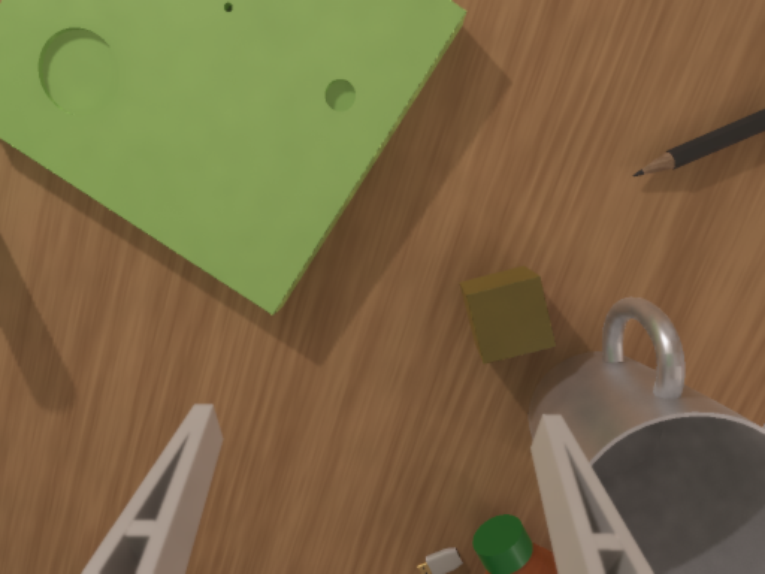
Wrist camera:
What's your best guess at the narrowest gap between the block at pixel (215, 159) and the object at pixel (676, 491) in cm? Approximately 13.7 cm.
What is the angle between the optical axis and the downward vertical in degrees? Approximately 11°.
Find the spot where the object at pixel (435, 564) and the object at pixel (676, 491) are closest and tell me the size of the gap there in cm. Approximately 7.8 cm.
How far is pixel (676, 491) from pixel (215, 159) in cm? Approximately 29.1 cm.
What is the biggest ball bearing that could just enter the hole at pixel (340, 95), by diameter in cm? Approximately 1.5 cm.
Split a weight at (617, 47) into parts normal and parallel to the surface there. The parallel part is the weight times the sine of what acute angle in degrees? Approximately 0°.
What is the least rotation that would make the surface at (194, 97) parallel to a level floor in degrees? Approximately 0°.
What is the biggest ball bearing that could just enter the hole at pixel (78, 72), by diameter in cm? Approximately 4.2 cm.
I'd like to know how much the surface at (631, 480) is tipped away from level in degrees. Approximately 84°.
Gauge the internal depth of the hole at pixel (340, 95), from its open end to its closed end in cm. Approximately 0.4 cm.
